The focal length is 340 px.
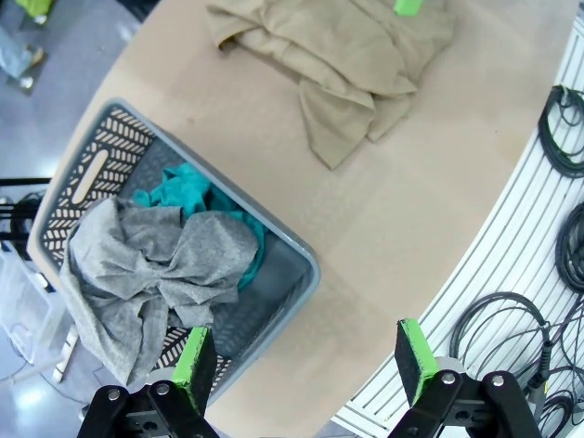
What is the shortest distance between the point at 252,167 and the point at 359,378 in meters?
0.323

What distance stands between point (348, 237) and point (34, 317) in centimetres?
196.9

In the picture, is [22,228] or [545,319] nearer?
[545,319]

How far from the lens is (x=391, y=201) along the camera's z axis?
413 mm

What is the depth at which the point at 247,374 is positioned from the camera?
1.467 ft

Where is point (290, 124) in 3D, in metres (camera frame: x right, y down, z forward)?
(-0.002, -0.122, 0.426)

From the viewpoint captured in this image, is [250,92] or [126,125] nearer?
[126,125]

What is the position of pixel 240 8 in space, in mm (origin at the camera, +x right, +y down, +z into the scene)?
(-66, -270, 371)

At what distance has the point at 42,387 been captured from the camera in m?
1.544

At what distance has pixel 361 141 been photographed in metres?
0.415

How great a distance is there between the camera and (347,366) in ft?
1.401

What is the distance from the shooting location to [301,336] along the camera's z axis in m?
0.434

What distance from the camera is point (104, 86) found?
1.508ft

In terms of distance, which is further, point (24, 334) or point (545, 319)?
point (24, 334)

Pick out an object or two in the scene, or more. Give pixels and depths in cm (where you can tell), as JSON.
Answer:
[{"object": "khaki tan cloth garment", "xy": [337, 59], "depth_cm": 36.1}, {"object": "bench", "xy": [410, 218], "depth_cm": 41.0}, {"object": "grey plastic lattice basket", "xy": [299, 262]}]

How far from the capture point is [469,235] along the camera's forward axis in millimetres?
401

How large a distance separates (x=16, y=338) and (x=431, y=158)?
2227 millimetres

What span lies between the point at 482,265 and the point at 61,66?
2.093 m
